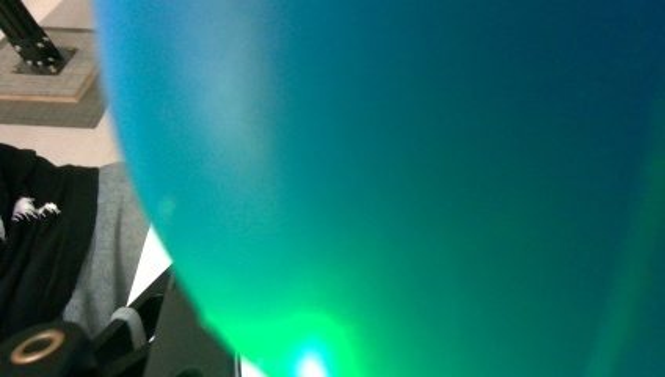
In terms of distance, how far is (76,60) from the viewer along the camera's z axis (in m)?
1.247

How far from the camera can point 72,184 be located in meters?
0.354

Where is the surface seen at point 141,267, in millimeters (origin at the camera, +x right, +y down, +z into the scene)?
(-123, 51, 219)

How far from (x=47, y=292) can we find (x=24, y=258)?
0.035 metres

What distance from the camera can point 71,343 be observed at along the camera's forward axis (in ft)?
0.193

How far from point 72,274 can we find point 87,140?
3.048 feet

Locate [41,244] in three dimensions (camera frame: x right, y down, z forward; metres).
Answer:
(-0.258, 0.050, 0.301)

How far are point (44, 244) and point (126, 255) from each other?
65mm

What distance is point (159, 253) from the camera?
0.225 m

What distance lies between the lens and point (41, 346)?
58 mm

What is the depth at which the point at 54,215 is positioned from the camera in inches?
12.72

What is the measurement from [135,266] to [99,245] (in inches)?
1.53

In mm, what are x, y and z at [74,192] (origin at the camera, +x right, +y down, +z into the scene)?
(-265, 4, 348)

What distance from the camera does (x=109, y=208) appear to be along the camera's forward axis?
352mm

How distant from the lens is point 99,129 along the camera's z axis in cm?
107.0

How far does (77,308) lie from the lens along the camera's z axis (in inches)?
11.86
